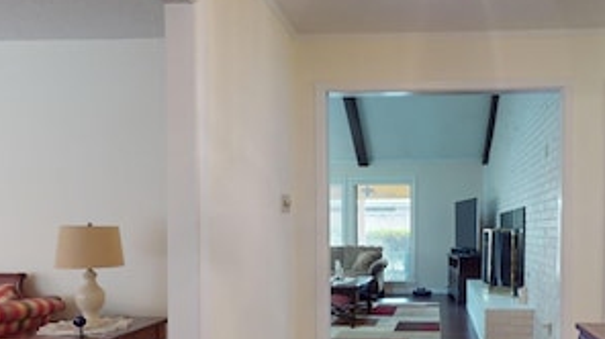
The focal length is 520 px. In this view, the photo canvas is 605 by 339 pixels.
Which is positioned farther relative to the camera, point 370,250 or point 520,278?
point 370,250

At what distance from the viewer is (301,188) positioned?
3619 millimetres

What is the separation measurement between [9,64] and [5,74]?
0.08 m

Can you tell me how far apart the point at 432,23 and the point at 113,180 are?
2.42 m

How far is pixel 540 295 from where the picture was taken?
439 cm

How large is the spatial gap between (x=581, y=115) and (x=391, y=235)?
21.4 ft

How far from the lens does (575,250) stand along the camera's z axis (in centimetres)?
310

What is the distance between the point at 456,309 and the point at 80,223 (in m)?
5.25

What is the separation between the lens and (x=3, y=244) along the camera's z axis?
13.6 feet

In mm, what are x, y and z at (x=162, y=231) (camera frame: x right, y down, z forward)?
(-921, 460, 3892)

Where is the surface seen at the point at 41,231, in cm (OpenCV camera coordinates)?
(-175, 47, 408)

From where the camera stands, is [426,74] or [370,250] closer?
[426,74]

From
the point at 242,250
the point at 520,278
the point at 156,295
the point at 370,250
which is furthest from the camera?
the point at 370,250

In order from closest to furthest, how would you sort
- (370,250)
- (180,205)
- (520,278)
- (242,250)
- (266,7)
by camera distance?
(180,205), (242,250), (266,7), (520,278), (370,250)

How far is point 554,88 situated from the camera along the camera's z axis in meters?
3.29

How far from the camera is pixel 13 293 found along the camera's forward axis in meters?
3.86

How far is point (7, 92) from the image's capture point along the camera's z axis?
167 inches

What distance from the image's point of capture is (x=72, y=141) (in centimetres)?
410

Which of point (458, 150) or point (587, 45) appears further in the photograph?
point (458, 150)

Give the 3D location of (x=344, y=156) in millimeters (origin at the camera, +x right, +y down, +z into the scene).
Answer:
(840, -207, 9610)

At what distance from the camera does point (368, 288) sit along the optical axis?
6.86 m

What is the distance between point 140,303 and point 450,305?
5258 mm

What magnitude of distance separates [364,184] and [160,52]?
6171 mm
